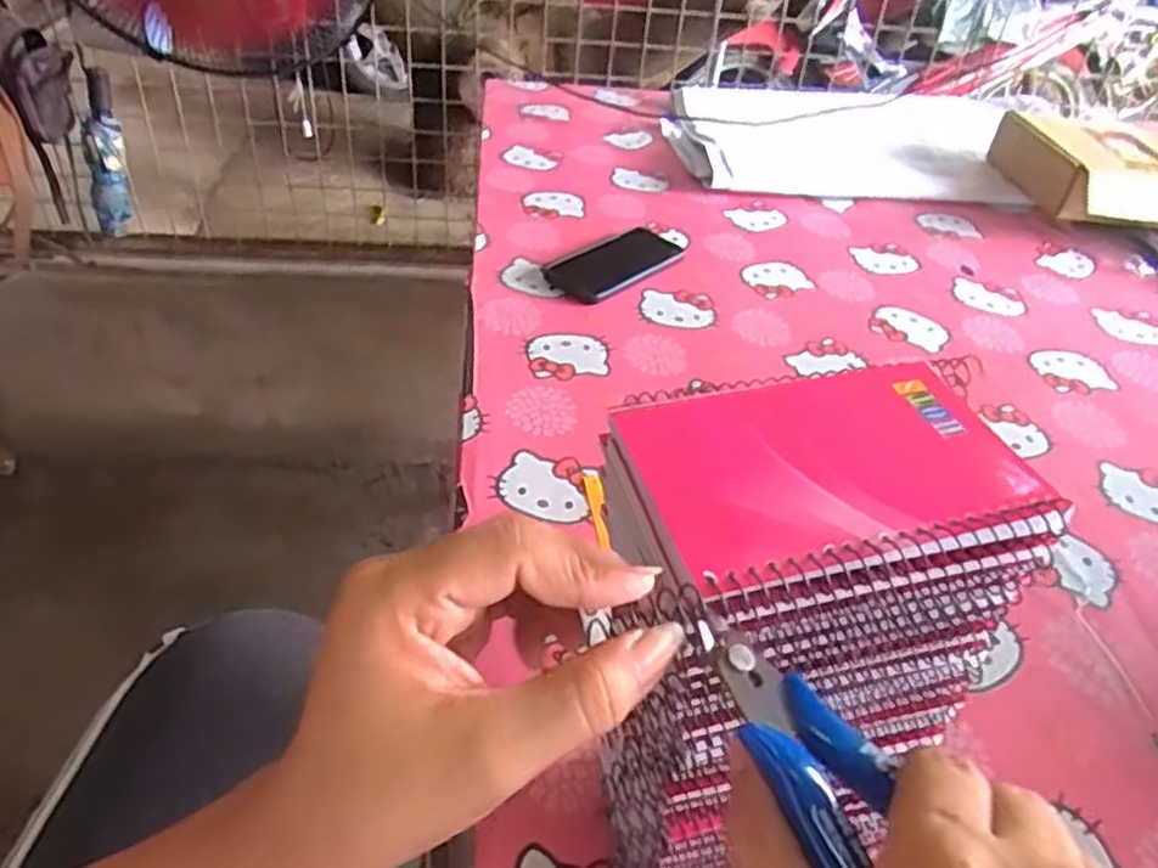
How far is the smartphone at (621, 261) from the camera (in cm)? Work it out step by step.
Opposite edges: (555, 290), (669, 240)
Physical span across the view: about 13.8 cm
Apparent span = sqrt((669 - 555)^2 + (290 - 240)^2) = 124 px
Focal length: about 830 px
Depth = focal length * physical span / apparent span = 830 * 13.8 / 124 = 92.4 cm
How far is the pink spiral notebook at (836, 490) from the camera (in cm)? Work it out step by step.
Opposite edges: (613, 415), (1059, 499)
Physical span across the view: about 15.1 cm
Apparent span = sqrt((1059 - 613)^2 + (499 - 415)^2) = 454 px
Depth = focal length * physical span / apparent span = 830 * 15.1 / 454 = 27.6 cm
